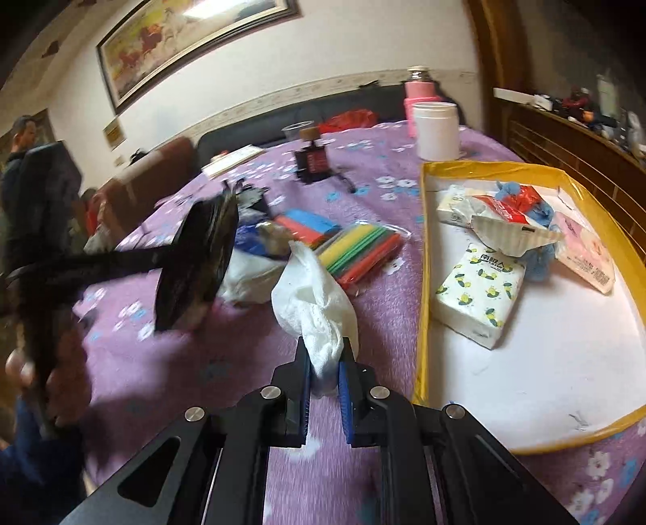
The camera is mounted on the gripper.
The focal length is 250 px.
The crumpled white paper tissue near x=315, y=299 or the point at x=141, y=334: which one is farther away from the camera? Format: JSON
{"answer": "point at x=141, y=334"}
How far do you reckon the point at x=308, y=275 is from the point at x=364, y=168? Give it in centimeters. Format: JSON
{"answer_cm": 33.6}
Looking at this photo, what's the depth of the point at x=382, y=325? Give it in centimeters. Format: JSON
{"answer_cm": 17.6}
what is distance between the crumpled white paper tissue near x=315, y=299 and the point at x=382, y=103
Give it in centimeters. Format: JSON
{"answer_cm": 158.8}
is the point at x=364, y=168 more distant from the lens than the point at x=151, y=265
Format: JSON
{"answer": true}
